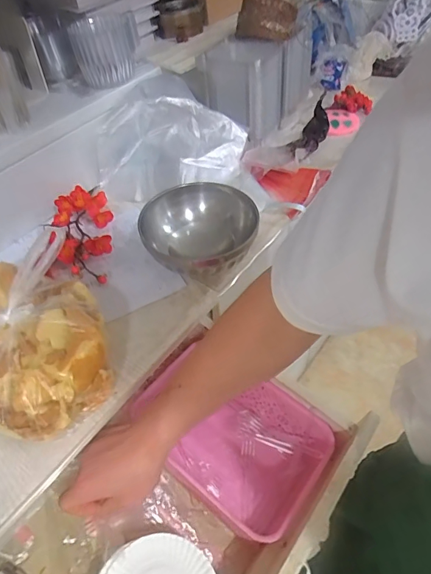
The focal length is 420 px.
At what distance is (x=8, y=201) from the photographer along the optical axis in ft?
2.19

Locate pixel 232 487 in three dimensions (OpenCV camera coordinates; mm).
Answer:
(23, 279, 610)

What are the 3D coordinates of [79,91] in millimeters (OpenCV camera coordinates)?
(-246, -353, 733)

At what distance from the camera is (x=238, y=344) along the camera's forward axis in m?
0.44

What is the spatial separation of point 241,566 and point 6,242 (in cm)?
58.3

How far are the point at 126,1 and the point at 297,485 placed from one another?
0.87 metres

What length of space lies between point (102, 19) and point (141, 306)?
53.6 centimetres

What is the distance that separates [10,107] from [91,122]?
0.421ft

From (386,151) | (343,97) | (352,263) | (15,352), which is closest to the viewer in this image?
(386,151)

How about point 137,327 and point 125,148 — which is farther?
point 125,148

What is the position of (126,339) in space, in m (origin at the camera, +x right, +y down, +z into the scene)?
(-0.120, 0.070, 0.565)

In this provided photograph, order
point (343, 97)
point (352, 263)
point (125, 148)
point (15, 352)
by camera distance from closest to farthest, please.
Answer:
point (352, 263) → point (15, 352) → point (125, 148) → point (343, 97)

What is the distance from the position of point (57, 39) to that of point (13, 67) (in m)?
0.11

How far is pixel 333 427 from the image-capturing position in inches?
22.66

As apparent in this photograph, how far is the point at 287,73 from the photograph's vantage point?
778mm

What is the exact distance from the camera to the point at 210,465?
624 mm

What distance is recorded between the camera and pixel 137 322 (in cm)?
58.4

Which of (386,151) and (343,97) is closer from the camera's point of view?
(386,151)

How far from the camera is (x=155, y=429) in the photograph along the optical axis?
1.524 ft

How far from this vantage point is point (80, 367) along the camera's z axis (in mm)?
454

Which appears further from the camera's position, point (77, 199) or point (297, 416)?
point (77, 199)

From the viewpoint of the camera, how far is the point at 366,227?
0.28 m

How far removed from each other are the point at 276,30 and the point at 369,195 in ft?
2.08
